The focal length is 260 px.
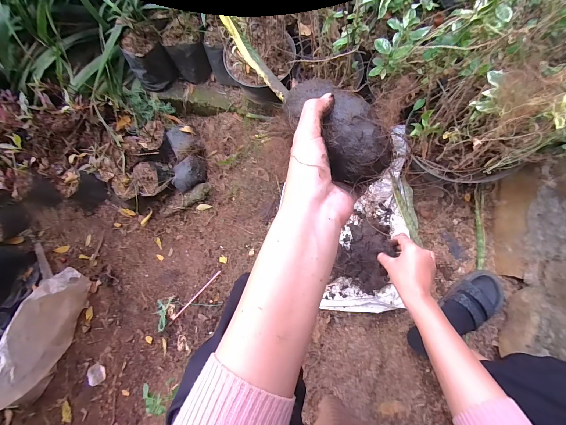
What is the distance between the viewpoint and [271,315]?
18.0 centimetres

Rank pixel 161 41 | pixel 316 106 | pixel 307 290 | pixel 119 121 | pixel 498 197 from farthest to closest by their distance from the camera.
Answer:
pixel 119 121 > pixel 161 41 > pixel 498 197 > pixel 316 106 > pixel 307 290

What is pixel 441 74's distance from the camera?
510mm

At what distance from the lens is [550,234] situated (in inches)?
22.11

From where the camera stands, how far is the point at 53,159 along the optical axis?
3.239 ft

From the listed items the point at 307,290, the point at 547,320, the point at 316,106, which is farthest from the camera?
the point at 547,320

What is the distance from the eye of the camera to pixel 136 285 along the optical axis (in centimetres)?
99.1

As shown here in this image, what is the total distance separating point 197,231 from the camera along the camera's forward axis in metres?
0.959

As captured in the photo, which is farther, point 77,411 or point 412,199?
point 77,411

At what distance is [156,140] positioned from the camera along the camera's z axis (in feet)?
2.968

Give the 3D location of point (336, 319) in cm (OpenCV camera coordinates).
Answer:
(14.1, 27.9, 68.9)

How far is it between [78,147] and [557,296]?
4.814 ft

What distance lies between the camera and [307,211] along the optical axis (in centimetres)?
19.2

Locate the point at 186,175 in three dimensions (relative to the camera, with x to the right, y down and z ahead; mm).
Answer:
(-320, -123, 870)

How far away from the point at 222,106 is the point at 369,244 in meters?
0.643

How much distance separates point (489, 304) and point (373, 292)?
0.264m

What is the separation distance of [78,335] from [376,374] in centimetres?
106.4

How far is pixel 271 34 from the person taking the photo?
0.658 meters

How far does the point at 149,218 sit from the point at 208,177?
284 millimetres

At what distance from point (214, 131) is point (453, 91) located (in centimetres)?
71.7

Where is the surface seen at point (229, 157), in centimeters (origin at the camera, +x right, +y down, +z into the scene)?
(-17.9, -18.3, 88.3)

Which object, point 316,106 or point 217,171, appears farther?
point 217,171

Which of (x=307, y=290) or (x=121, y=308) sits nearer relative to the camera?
(x=307, y=290)
